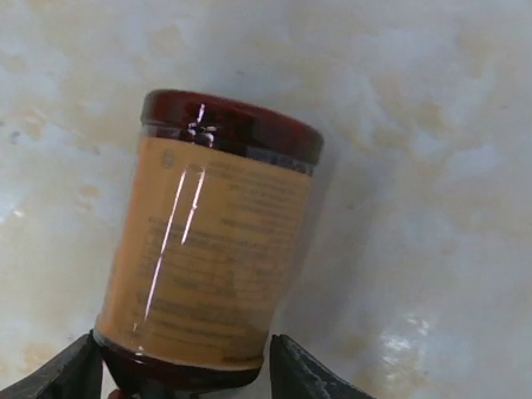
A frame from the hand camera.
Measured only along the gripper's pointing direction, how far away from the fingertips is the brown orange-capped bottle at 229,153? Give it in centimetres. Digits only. 1.4
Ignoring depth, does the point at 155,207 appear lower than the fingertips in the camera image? no
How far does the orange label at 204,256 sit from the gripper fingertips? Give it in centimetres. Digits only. 4.0
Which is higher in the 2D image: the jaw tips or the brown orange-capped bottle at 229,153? the brown orange-capped bottle at 229,153
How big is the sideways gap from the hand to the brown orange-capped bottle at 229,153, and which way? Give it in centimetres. 1.1 right
